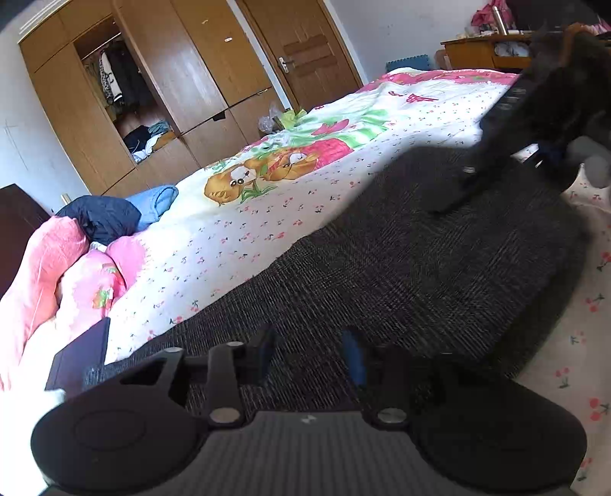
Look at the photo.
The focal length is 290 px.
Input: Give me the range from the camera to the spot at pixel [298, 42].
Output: 219.4 cm
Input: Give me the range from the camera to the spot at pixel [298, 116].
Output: 182.3 cm
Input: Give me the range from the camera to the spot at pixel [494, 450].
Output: 4.1 cm
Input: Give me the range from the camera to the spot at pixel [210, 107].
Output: 174.1 cm
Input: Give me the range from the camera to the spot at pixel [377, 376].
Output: 8.2 cm
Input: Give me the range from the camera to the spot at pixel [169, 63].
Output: 140.8 cm
